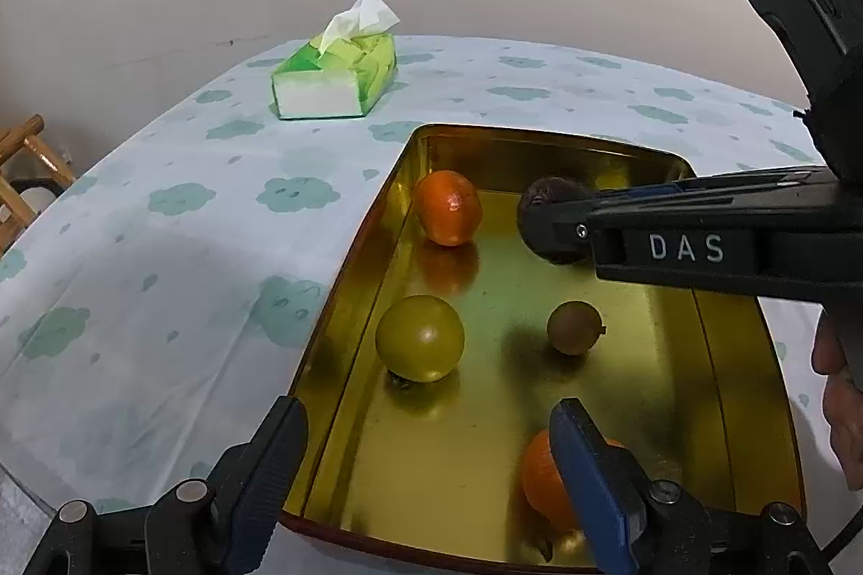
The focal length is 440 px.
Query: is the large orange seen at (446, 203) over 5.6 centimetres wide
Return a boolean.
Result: False
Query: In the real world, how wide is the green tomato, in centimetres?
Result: 3.6
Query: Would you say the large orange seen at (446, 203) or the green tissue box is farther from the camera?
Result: green tissue box
